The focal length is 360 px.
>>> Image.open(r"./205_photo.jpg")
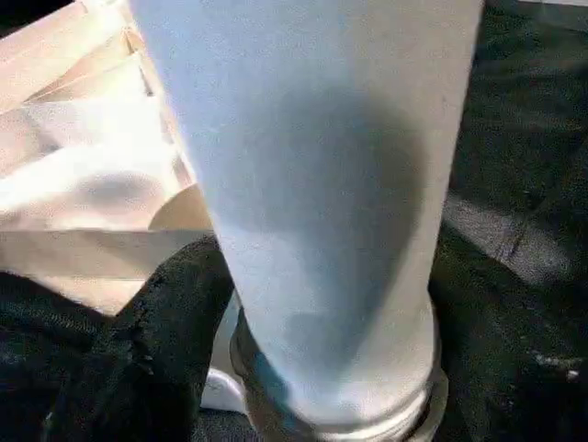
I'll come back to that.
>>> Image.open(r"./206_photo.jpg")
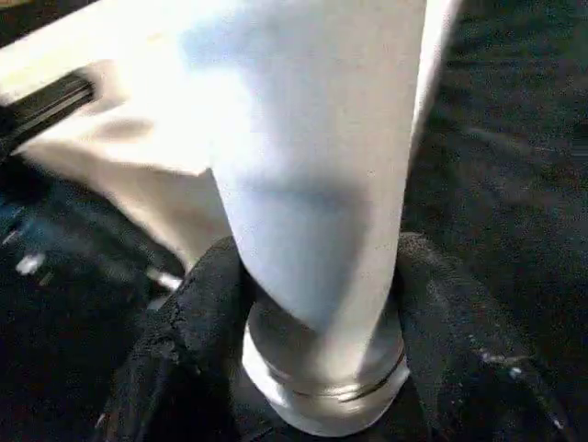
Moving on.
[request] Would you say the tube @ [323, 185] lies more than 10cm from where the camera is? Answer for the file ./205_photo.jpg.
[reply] No
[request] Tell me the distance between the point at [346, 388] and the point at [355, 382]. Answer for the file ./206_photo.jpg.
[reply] 0.3cm
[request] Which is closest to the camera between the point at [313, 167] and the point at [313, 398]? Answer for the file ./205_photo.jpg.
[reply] The point at [313, 167]
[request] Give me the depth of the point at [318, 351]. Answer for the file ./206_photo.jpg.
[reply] 9.1cm
